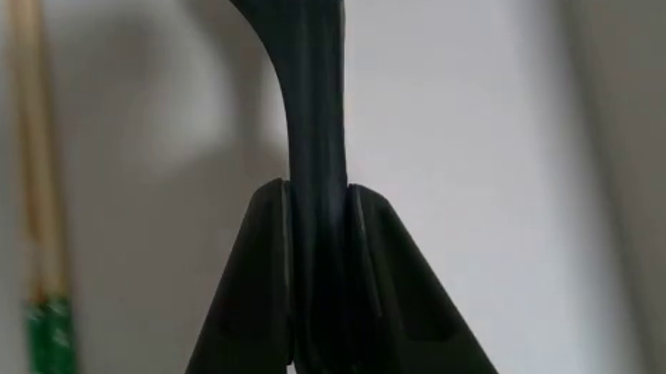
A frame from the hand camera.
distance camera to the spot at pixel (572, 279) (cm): 22.5
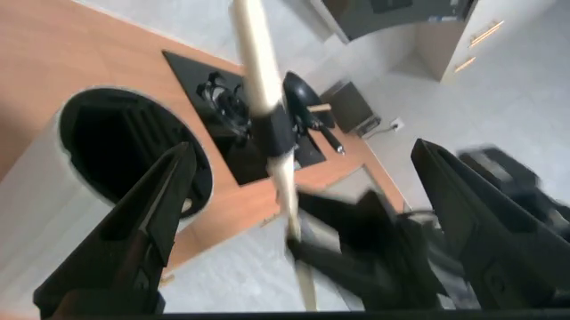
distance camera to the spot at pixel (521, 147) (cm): 148.1
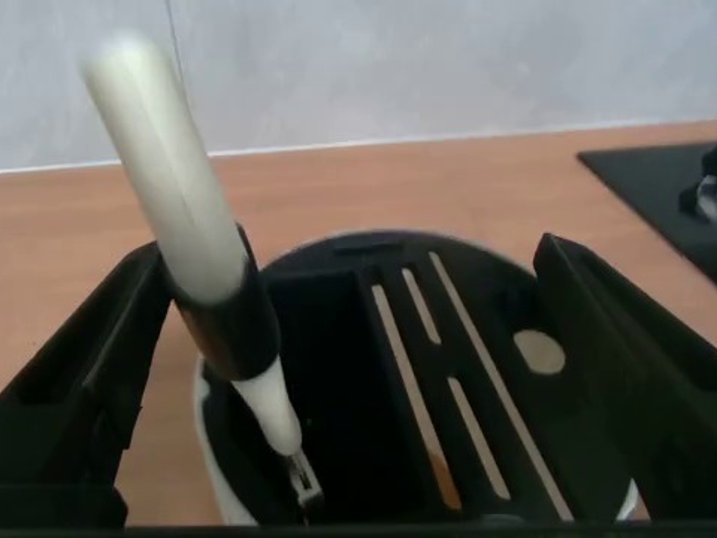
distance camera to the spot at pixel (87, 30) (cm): 55.9
